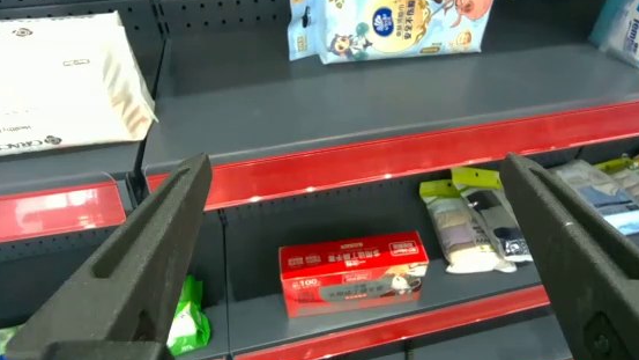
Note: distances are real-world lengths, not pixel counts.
Please give distance of the spot at (x=298, y=137) from the spot at (x=53, y=226). -> 237 mm
Please give distance of the spot at (x=261, y=288) from the spot at (x=25, y=48). -> 537 mm
Please give distance of the spot at (x=591, y=259) from the spot at (x=346, y=214). -> 773 mm
Tell me the distance from the viewpoint to the spot at (x=346, y=214). -> 853 mm
